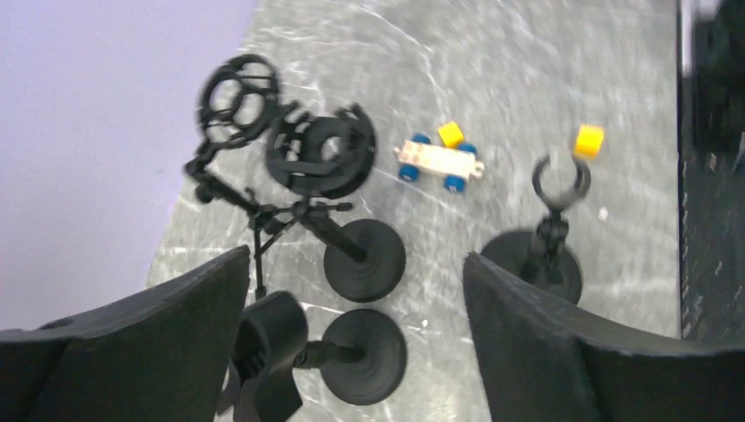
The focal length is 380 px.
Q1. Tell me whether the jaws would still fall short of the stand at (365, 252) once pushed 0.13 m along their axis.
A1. yes

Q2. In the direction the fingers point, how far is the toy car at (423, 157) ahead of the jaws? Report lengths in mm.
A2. 292 mm

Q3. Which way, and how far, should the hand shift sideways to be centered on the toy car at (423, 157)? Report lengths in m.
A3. right by 0.071 m

